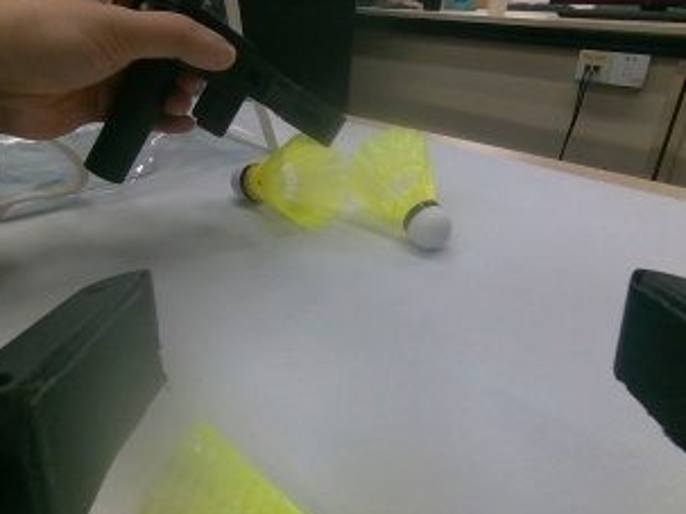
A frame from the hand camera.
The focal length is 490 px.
Is the point at (419, 361) nearer the camera than the point at (324, 152), or is it the reverse? the point at (419, 361)
Please tell me the depth of the point at (358, 16) as seen from the camera. No need to be exact. Spell it out. sixty-nine inches
How far would I have to move to get from the point at (510, 410) to the point at (297, 381) in a straight line? No need to be exact. Spell it out. three inches
